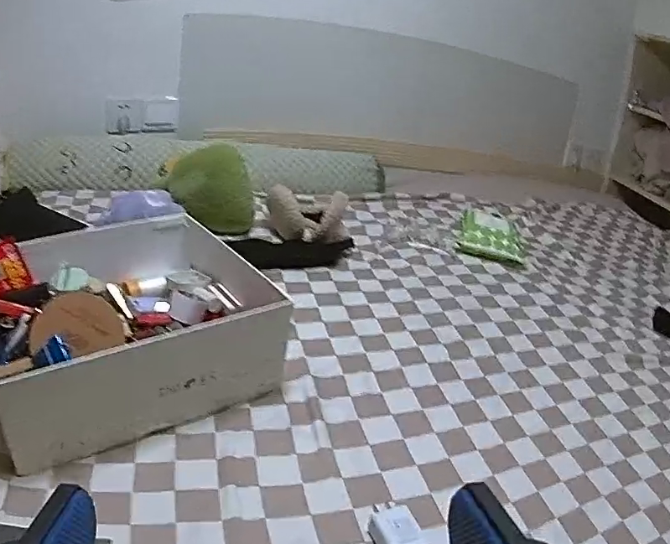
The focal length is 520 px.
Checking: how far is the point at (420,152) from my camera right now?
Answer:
140.5 centimeters from the camera.
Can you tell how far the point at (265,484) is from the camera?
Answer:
Its depth is about 43.1 centimeters.
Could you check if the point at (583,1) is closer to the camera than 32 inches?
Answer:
nope
